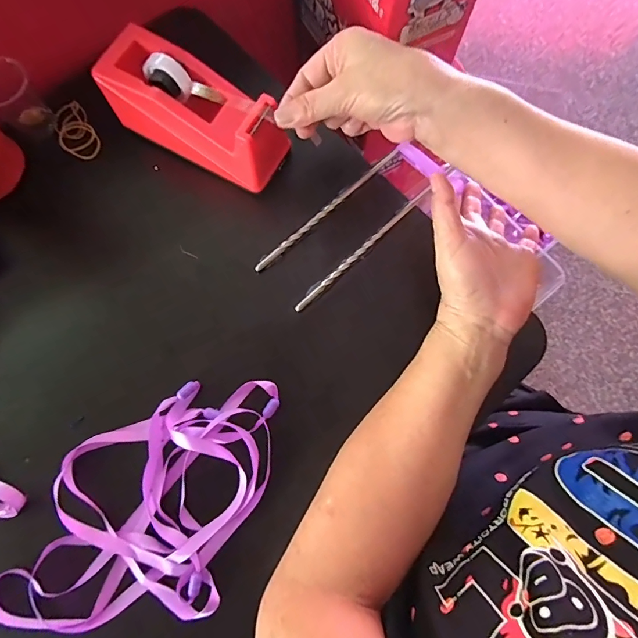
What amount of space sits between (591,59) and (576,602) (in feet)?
5.856

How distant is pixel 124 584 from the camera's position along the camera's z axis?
307 millimetres

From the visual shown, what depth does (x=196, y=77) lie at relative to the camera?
34.1 cm

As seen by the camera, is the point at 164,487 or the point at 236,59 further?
the point at 236,59

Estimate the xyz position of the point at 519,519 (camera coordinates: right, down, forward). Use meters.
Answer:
(0.118, 0.118, 0.246)

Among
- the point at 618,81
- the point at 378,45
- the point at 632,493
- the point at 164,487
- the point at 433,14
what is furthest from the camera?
the point at 618,81

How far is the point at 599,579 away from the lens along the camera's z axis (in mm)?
207

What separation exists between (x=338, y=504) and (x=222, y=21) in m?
0.535

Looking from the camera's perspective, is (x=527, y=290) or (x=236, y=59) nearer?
(x=527, y=290)

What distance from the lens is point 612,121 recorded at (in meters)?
1.338

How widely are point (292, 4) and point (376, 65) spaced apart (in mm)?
331

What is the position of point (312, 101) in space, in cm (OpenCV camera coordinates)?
(-0.5, -15.7, 30.1)

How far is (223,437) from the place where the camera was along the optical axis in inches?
12.48

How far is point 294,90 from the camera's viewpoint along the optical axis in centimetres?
32.2

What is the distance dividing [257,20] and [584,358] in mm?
1125

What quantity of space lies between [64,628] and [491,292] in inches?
14.98

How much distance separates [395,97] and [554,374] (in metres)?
1.069

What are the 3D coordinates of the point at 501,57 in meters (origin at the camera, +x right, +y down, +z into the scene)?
(0.633, -0.906, 1.445)

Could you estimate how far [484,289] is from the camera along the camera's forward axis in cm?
29.8

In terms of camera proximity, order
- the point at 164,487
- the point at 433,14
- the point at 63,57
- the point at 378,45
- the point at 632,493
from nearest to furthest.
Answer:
the point at 632,493 < the point at 378,45 < the point at 164,487 < the point at 433,14 < the point at 63,57

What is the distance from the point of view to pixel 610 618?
0.617 feet

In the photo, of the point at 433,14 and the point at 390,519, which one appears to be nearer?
the point at 390,519

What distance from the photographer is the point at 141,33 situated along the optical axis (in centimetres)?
34.4
